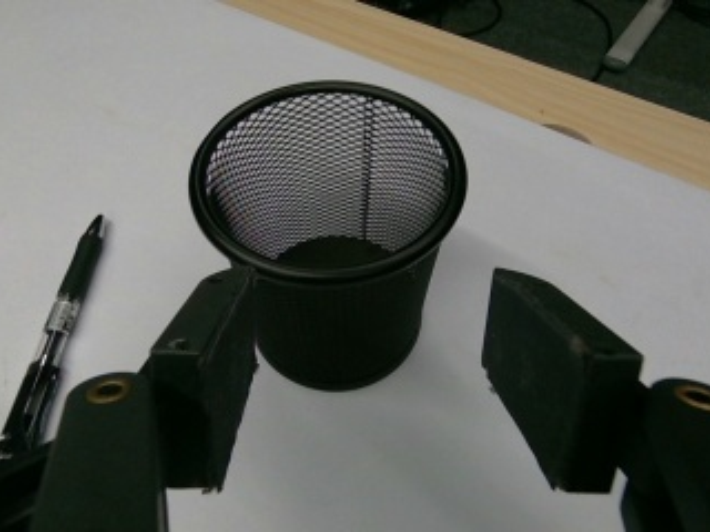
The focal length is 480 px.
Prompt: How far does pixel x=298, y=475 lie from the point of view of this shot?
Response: 7.7 in

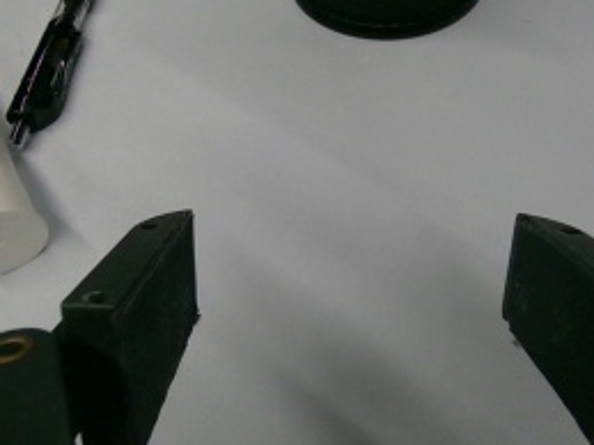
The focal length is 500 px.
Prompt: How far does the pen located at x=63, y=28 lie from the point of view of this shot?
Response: 7.8 in

